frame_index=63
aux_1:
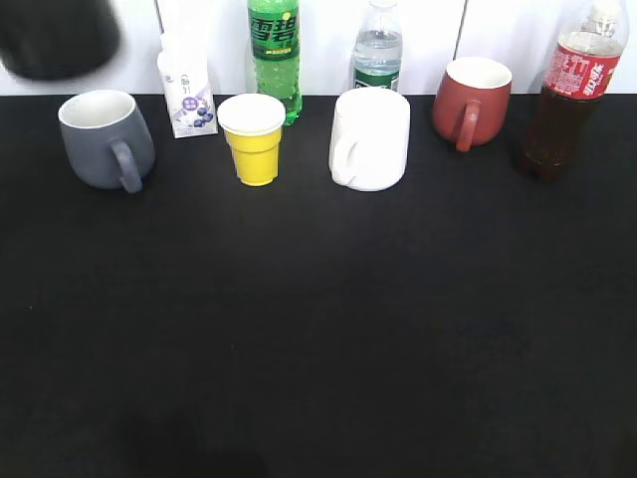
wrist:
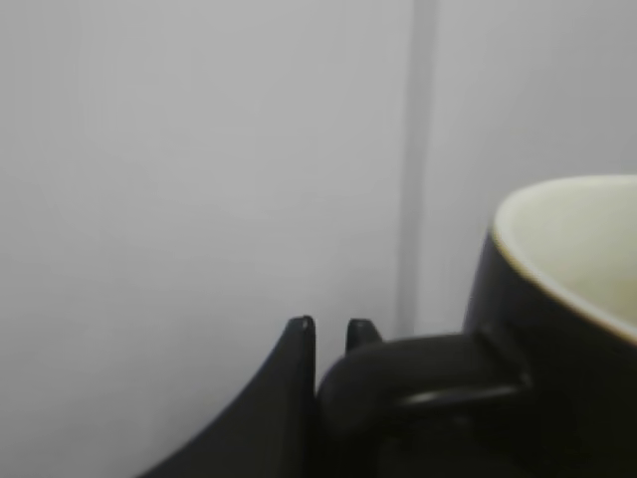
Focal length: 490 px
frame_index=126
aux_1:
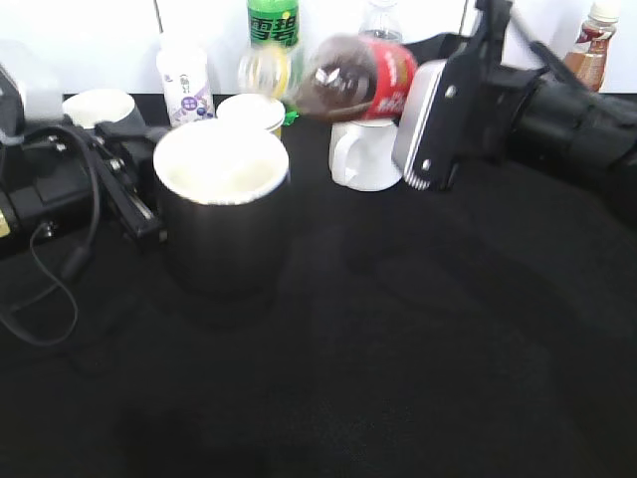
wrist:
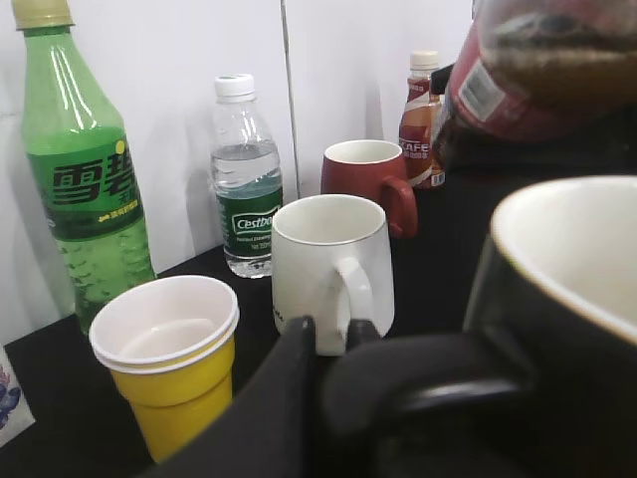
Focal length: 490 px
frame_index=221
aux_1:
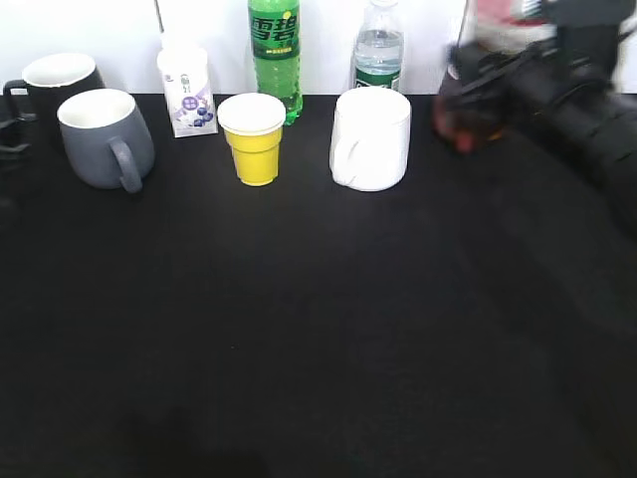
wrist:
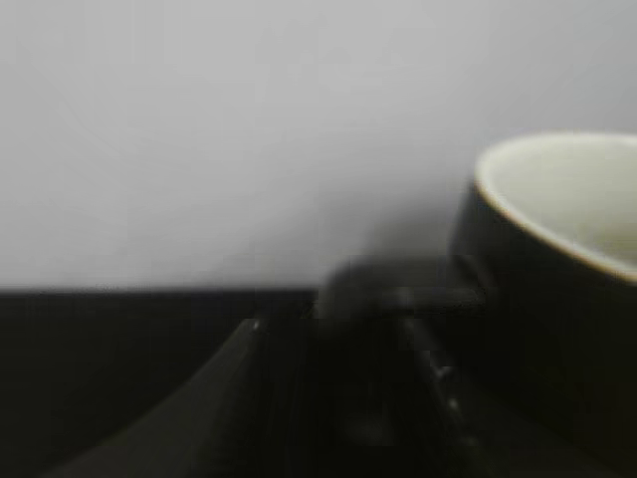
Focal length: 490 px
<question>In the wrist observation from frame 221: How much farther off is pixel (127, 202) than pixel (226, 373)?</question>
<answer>15.2 cm</answer>
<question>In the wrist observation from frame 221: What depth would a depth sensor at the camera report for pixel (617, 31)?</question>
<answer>22.4 cm</answer>
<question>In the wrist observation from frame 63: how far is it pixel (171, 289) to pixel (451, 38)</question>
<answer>23.0 cm</answer>
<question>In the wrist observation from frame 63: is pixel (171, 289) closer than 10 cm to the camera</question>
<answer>no</answer>
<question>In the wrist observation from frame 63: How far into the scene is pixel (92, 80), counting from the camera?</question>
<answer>26.0 cm</answer>
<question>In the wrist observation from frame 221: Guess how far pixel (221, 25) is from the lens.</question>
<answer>20.5 cm</answer>
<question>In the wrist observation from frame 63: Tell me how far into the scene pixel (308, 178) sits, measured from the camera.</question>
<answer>30.6 cm</answer>
